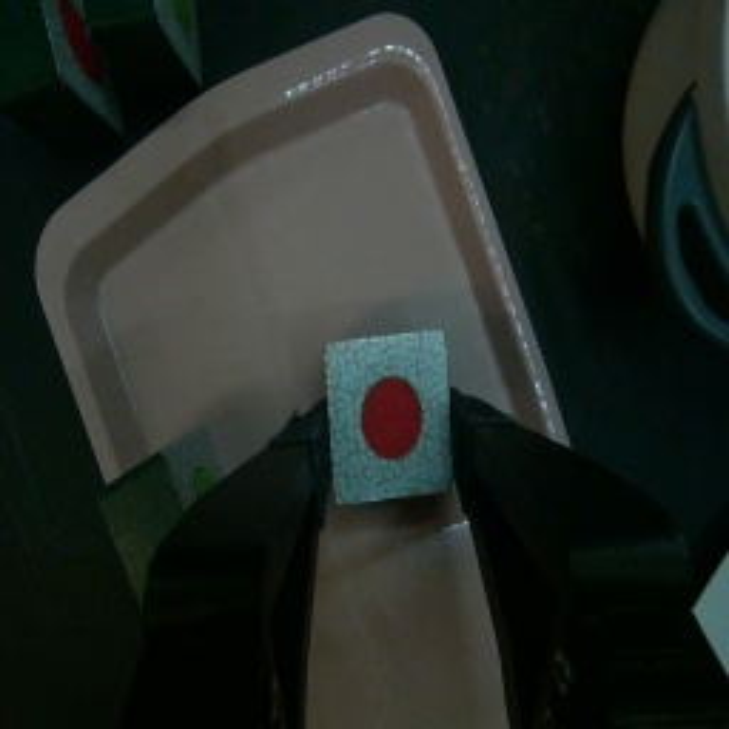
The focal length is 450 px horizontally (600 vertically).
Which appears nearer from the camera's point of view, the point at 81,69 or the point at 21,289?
the point at 81,69

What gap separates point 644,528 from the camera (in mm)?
74

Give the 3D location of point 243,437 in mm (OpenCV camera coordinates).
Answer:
(-43, 20, 156)

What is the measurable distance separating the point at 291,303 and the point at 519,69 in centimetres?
10.3

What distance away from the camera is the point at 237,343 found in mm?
156

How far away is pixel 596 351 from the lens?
0.526 feet

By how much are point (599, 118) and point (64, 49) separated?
0.17 metres

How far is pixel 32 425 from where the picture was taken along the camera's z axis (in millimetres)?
155

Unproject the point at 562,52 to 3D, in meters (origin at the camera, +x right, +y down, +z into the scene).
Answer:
(0.071, -0.084, 0.160)

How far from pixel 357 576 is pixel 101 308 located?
0.11m

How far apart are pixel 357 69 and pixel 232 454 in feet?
0.35

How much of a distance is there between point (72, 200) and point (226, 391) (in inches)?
2.72

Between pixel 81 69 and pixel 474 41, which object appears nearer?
pixel 81 69

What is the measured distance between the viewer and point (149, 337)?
0.510ft

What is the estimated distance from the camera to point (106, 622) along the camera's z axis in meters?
0.16

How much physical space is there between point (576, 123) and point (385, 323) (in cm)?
8.8

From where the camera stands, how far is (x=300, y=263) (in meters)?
0.16

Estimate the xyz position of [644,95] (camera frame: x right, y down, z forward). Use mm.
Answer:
(90, -65, 143)

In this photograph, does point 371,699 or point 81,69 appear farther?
point 371,699

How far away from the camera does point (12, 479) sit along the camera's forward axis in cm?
15.5

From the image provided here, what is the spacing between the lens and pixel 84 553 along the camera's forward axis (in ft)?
0.51
